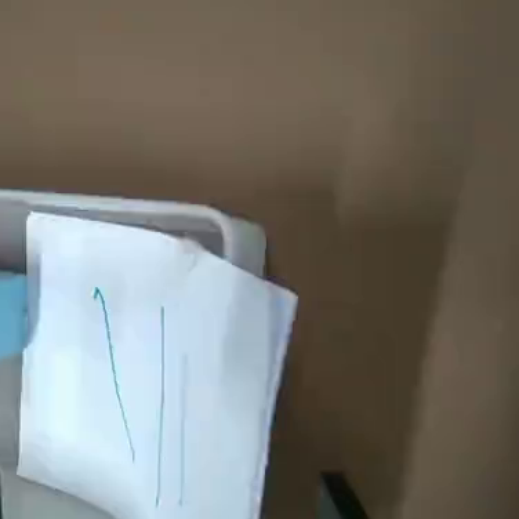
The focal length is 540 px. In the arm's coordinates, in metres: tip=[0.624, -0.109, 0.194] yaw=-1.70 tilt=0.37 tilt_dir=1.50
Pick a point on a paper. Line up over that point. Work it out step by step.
Paper: pixel (155, 352)
Spot straight below the gripper: (230, 409)
Gap right in the picture ~ -0.098 m
Gap up in the picture ~ -0.015 m (measured parallel to the ground, though from here the point appears above the landing spot)
Picture right, in the arm's axes = (cos(yaw), sin(yaw)) = (cos(-1.70), sin(-1.70)) = (-0.129, -0.992)
Picture up, in the arm's axes = (-sin(yaw), cos(yaw)) = (0.992, -0.129)
Move = gap right * picture right + gap up * picture up = -0.098 * (-0.129, -0.992) + (-0.015) * (0.992, -0.129) = (-0.002, 0.099) m
Target = tip + move = (0.624, -0.109) + (-0.002, 0.099) = (0.622, -0.010) m
Length of the move = sqrt((-0.002)**2 + 0.099**2) = 0.099 m
Lined up to begin with (within 0.02 m)? 0.099 >= 0.02, so no
